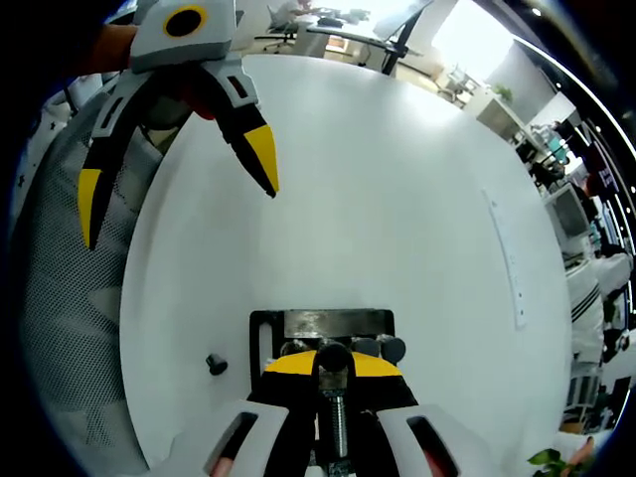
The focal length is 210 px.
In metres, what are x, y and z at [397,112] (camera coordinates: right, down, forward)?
(0.152, -0.307, 0.370)

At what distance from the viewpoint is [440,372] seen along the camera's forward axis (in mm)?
198

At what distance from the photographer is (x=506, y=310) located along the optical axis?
0.257 metres

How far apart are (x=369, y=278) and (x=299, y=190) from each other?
127mm

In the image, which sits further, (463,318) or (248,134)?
(463,318)

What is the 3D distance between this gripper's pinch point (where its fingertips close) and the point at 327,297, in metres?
0.077

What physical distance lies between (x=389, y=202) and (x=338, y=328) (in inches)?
7.12

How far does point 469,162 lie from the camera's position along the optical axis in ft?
1.246

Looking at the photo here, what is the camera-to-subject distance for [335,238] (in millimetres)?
224

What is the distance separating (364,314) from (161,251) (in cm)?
21.0

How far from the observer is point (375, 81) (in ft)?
1.383

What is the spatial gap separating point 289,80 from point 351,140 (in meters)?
0.229

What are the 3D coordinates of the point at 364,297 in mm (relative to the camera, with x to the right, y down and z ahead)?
(36, 45, 209)

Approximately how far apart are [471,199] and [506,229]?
0.124 metres

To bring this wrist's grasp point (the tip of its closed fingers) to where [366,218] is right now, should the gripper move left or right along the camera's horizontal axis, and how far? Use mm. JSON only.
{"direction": "right", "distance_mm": 41}

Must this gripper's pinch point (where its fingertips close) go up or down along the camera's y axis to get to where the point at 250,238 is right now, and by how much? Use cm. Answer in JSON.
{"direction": "up", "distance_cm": 7.7}

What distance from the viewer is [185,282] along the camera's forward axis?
0.170 meters

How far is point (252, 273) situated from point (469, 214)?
13.73 inches

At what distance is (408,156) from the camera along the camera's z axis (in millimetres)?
313

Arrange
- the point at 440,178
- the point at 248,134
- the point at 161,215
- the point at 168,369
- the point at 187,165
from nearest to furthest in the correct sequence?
the point at 248,134 < the point at 168,369 < the point at 161,215 < the point at 187,165 < the point at 440,178

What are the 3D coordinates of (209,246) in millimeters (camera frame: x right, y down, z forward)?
(-120, -6, 188)

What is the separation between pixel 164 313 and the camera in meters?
0.154

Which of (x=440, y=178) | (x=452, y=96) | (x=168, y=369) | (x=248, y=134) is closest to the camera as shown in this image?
(x=248, y=134)

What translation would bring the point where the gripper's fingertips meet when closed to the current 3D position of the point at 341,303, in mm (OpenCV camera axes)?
(9, -12, 76)

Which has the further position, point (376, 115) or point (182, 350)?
point (376, 115)

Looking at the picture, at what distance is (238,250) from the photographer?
7.68 inches

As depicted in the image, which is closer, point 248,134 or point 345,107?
point 248,134
